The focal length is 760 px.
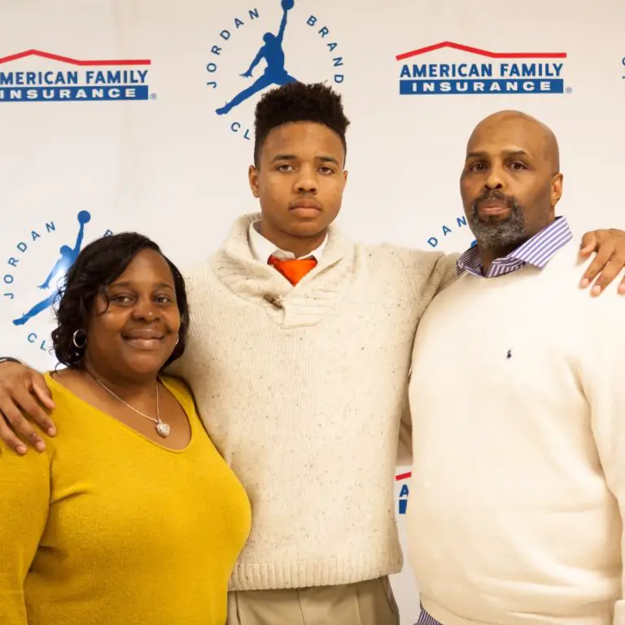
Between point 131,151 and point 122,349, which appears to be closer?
point 122,349

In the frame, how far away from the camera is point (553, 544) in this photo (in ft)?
4.05

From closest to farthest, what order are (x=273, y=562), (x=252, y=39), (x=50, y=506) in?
(x=50, y=506)
(x=273, y=562)
(x=252, y=39)

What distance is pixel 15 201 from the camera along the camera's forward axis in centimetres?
231

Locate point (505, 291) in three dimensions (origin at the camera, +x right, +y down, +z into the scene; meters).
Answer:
(0.34, -0.04, 1.35)

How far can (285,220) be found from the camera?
1.47m

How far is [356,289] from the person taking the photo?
1.47 m

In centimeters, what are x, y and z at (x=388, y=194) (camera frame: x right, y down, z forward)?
(23, -36, 232)

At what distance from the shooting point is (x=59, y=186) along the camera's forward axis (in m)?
2.31

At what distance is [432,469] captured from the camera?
1344 millimetres

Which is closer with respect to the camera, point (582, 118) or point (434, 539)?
point (434, 539)

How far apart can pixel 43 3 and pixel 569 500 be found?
2.04 meters

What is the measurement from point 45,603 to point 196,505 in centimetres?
27

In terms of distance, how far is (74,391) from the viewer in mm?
1263

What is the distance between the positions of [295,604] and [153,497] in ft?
1.29

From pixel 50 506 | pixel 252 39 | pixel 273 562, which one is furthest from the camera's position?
pixel 252 39

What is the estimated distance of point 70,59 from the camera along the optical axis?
2316 mm

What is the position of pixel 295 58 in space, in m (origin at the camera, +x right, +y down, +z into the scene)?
(-0.05, -0.77, 2.32)

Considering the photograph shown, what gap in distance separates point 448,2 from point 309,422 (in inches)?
59.8

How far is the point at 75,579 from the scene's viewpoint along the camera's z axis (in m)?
1.15

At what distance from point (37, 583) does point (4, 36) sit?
5.84ft

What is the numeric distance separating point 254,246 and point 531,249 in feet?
1.77

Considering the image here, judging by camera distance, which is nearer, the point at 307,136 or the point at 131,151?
the point at 307,136
